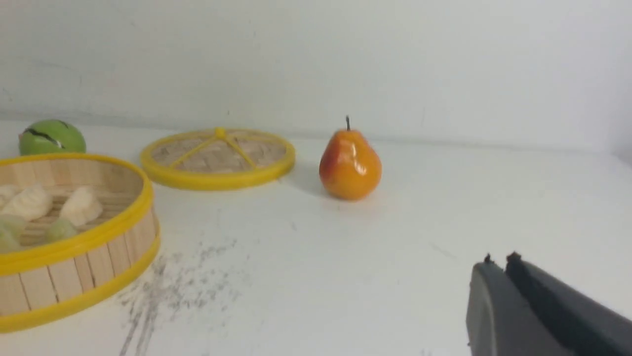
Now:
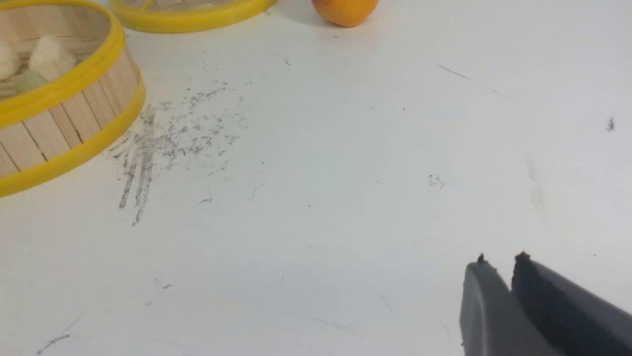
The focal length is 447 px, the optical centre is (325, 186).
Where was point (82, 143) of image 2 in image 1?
[94, 288]
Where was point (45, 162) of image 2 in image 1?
[56, 303]
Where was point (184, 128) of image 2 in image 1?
[192, 281]
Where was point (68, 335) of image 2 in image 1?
out of view
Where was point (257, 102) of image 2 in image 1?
[262, 261]
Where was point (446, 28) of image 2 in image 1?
[435, 209]
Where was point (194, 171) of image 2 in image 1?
[195, 325]
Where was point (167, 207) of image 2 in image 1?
out of view
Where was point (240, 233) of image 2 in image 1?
out of view
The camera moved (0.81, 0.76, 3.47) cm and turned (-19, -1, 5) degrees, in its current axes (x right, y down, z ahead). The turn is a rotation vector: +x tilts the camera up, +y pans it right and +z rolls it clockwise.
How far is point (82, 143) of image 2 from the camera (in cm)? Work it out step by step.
Same point in image 1: (94, 288)
Lens distortion: small
Corrected for the turn = (94, 288) rotated by (19, 1, -5) degrees = (113, 157)
Parallax in x = 113 - 82 = 31 px
Pixels from centre = 113 - 325 = -212 px
Depth = (focal length * move right - pixels from centre * move ahead) / parallax = (447 * 0.81 - (-212) * 3.47) / 31 = (362.07 - (-735.64)) / 31 = 1097.71 / 31 = 35.4 cm
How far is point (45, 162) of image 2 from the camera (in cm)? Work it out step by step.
Same point in image 1: (56, 303)
Lens distortion: small
Corrected for the turn = (56, 303) rotated by (19, 1, -5) degrees = (81, 173)
Parallax in x = 81 - 45 = 36 px
Pixels from centre = 81 - 325 = -244 px
Depth = (focal length * move right - pixels from centre * move ahead) / parallax = (447 * 0.81 - (-244) * 3.47) / 36 = (362.07 - (-846.68)) / 36 = 1208.75 / 36 = 33.6 cm
